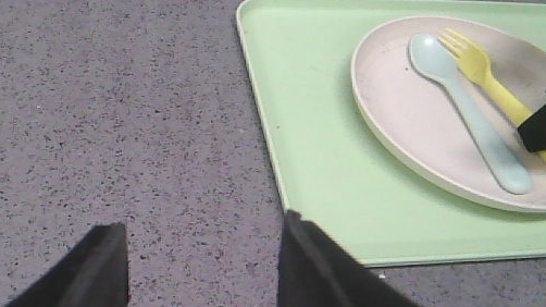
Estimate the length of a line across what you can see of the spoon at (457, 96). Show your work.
Physical size ≈ 15.9 cm
Opposite edges: (413, 36), (527, 191)
Apparent size = sqrt((527 - 413)^2 + (191 - 36)^2) = 192 px
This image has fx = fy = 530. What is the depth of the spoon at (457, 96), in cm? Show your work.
Distance from the camera = focal length * physical size / apparent size = 530 * 15.9 / 192 = 43.9 cm
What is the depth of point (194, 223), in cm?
33.3
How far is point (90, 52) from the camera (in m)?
0.424
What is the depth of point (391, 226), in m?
0.347
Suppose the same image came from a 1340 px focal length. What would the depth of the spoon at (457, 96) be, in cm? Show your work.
Distance from the camera = focal length * physical size / apparent size = 1340 * 15.9 / 192 = 111.0 cm
